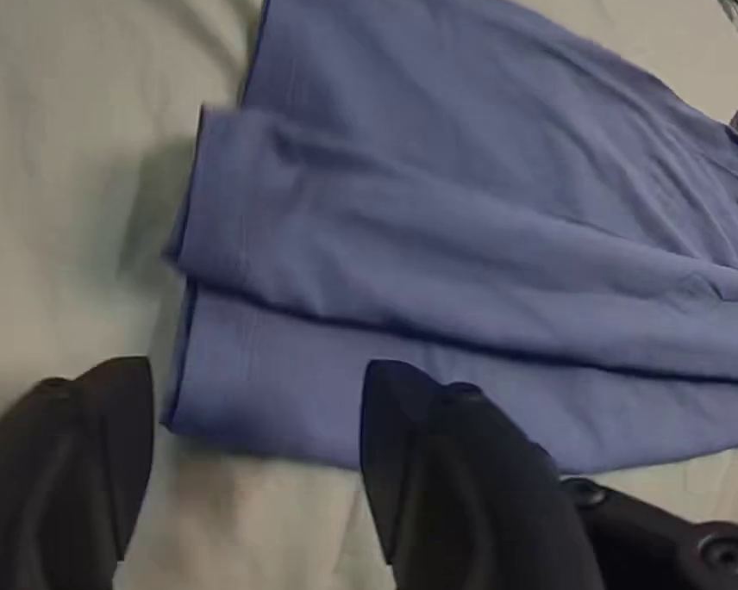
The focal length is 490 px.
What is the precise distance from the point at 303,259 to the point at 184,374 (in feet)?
0.16

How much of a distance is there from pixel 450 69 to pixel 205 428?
0.17 meters

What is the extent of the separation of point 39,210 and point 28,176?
12 millimetres

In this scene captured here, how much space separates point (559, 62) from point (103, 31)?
0.23m

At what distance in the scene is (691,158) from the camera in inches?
11.09

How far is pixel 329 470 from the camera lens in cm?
13.8

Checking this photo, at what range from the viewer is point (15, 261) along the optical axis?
0.11m

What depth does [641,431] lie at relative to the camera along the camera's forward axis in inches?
7.66

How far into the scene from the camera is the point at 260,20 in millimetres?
168

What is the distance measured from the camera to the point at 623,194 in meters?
0.23

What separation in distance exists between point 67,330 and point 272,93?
10.5 centimetres

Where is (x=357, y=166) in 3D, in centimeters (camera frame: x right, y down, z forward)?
(-0.3, -4.0, 15.1)

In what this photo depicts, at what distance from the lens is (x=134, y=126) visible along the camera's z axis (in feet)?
0.44

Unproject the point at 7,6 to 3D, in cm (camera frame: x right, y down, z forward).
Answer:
(-13.1, -10.0, 12.1)

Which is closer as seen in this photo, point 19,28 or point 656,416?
point 19,28

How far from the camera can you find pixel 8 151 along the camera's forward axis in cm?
11.4

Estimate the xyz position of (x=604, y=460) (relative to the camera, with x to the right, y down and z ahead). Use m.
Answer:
(0.095, 0.070, 0.182)

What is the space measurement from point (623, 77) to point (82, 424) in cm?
32.7

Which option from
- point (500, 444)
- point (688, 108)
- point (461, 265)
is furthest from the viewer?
point (688, 108)

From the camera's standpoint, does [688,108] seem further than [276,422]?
Yes

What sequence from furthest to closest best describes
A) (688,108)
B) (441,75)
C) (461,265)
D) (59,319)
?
(688,108), (441,75), (461,265), (59,319)

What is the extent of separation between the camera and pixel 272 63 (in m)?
0.16

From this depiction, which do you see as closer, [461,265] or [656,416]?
[461,265]
